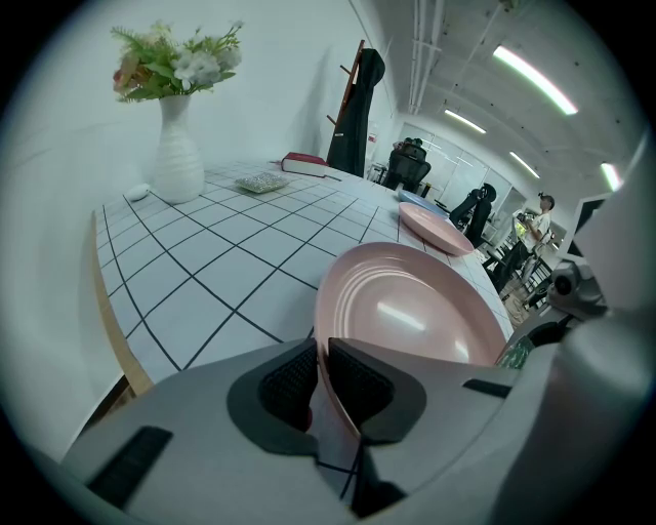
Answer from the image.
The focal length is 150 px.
Range to the plate seen at (409, 308), in mm? Roughly is fine. Leave out the unit. -> 169
How far is the spot at (279, 324) from me, looking through this camera, in mm? Roughly is fine. Leave out the unit. -> 124
what depth is the spot at (325, 259) at
I need it in mm. Roughly is fine. Leave out the unit. -> 198
If you measured from the camera, would the spot at (385, 133) or the spot at (385, 188) be closer? -> spot at (385, 188)
Find the depth of the spot at (209, 244). I need it in mm. Roughly is fine. Leave out the unit. -> 171
How much distance separates the camera from the spot at (269, 271), in mm? Roughly is fine. Leave out the unit. -> 163
Could you estimate how far the spot at (264, 154) is from the camera, in mm? Roughly is fine. Leave out the unit. -> 694
Estimate the true distance between the plate seen at (409, 308) and the spot at (279, 324). I need it in mm. Roughly is fine. Leave out the unit. -> 149
